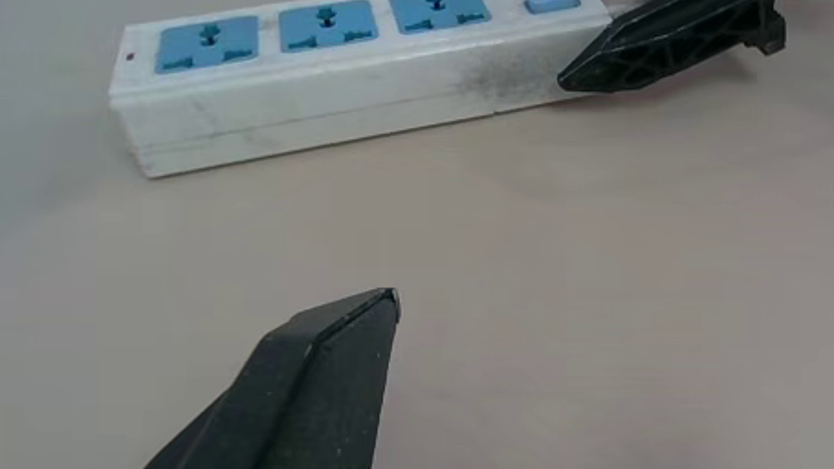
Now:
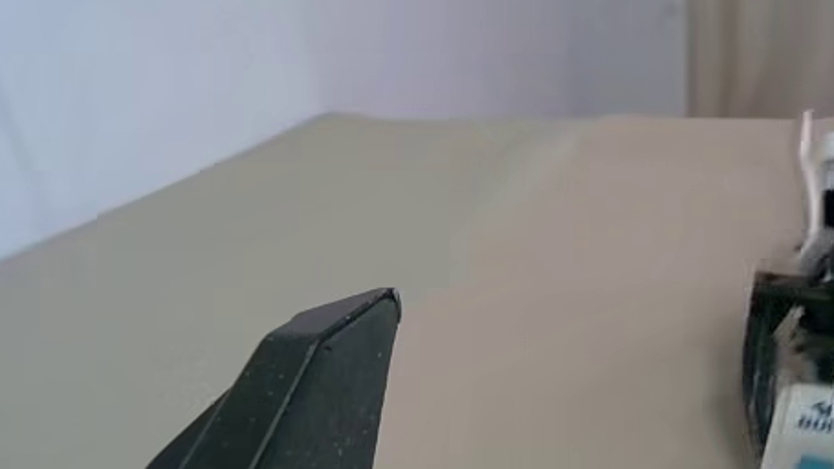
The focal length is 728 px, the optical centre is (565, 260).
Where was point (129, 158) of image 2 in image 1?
out of view
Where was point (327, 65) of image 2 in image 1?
out of view
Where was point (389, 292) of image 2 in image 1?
on the gripper
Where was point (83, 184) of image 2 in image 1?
out of view
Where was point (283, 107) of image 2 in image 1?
out of view
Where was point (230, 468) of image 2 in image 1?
on the gripper
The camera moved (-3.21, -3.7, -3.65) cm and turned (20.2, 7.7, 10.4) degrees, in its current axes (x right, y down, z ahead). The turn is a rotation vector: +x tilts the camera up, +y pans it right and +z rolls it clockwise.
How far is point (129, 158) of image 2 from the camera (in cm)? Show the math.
In image 1: out of view, so can't triangulate
Estimated depth ≈ 67.0 cm
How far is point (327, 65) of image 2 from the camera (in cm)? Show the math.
In image 1: out of view, so can't triangulate
Estimated depth ≈ 92.9 cm
